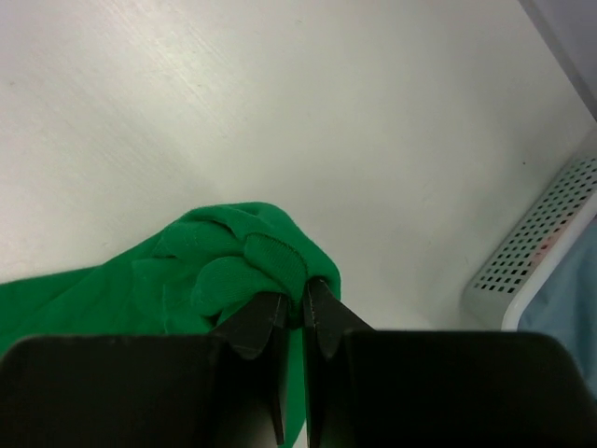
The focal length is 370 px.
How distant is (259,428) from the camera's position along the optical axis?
76 millimetres

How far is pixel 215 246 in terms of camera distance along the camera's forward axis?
137 mm

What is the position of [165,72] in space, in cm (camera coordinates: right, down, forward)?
(-11.1, -12.9, 31.3)

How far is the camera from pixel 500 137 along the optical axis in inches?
15.84

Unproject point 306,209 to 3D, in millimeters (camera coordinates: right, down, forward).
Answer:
(11, -12, 353)

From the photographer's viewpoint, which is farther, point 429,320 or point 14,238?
point 429,320

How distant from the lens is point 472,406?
0.029 metres

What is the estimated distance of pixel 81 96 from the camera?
11.75 inches

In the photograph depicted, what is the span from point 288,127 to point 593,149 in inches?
13.39

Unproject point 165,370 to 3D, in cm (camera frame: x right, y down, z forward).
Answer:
(-1.3, 1.4, 3.6)

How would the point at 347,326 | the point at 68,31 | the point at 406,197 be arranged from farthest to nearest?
the point at 406,197
the point at 68,31
the point at 347,326

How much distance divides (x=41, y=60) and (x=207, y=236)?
0.263 metres

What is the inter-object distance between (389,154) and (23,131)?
0.322 m

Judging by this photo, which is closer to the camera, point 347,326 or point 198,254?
point 347,326

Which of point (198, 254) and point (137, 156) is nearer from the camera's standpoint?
point (198, 254)

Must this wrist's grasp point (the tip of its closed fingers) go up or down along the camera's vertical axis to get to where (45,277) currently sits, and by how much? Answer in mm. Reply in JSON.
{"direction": "down", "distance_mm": 24}

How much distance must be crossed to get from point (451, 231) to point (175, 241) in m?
0.327

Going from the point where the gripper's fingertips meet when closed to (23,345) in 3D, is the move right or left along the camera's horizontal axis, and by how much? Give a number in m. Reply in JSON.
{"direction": "left", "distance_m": 0.025}

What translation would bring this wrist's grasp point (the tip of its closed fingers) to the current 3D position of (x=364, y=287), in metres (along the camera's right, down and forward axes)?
(0.070, 0.046, 0.224)

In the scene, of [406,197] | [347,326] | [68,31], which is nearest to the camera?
[347,326]

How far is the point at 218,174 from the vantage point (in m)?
0.330

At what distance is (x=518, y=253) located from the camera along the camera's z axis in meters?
0.362

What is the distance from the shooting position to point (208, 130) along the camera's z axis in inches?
12.81

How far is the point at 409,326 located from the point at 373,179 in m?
0.160

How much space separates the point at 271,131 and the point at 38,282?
0.769 ft

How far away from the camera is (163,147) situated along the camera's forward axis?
0.317 m

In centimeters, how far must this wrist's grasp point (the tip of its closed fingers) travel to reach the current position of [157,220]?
20.9
